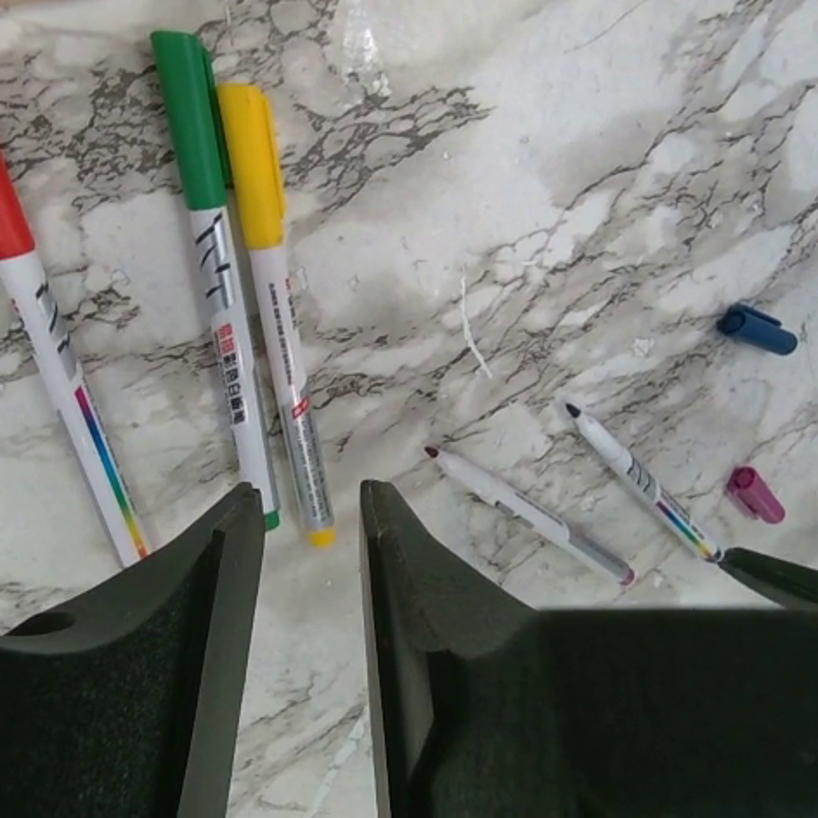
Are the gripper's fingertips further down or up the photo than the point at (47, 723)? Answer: Up
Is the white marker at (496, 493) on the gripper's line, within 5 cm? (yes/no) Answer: No
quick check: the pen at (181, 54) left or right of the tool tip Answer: left
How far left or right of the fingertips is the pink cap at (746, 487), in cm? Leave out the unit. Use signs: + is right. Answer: +19.4
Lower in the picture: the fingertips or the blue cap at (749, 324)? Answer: The fingertips
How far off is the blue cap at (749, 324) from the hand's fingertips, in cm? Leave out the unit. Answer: 22.0
